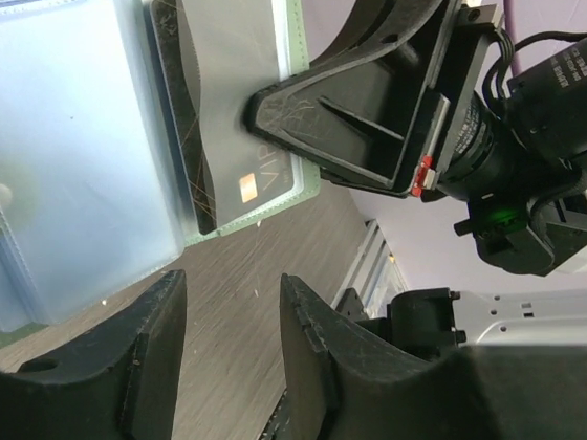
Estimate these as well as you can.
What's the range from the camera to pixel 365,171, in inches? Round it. Approximately 8 in.
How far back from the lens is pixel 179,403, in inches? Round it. Approximately 13 in.
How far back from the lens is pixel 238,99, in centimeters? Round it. Approximately 17 cm.
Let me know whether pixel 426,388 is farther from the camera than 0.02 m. Yes.
